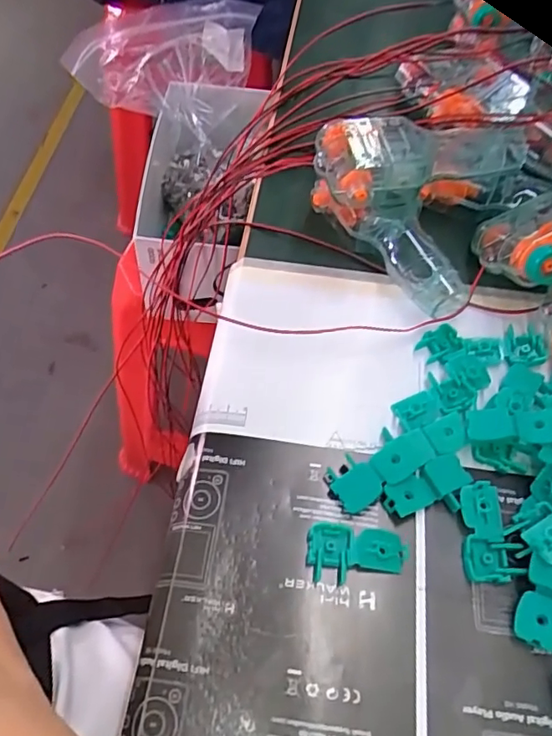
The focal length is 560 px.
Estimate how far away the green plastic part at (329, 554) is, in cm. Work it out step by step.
Opposite edges: (337, 523), (337, 586)
Physical size ~ 2.8 cm
Apparent size = 586 - 523 = 63 px
Distance = focal length * physical size / apparent size = 560 * 2.8 / 63 = 24.9 cm
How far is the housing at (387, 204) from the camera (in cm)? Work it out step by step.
Opposite edges: (316, 136), (521, 136)
Physical size ~ 12.3 cm
Apparent size = 521 - 316 = 205 px
Distance = focal length * physical size / apparent size = 560 * 12.3 / 205 = 33.6 cm
